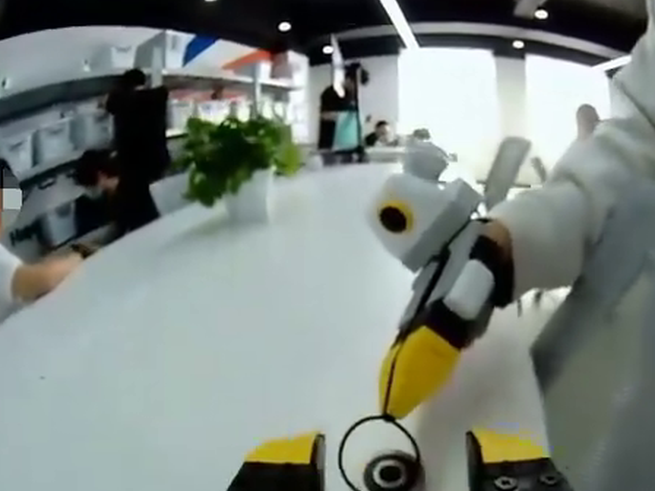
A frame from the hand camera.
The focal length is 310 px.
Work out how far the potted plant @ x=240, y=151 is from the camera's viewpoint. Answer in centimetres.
approx. 70.7 centimetres
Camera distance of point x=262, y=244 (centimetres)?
approx. 61.6 centimetres
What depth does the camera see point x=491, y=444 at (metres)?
approx. 0.074 metres
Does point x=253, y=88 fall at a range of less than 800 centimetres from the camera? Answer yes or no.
yes
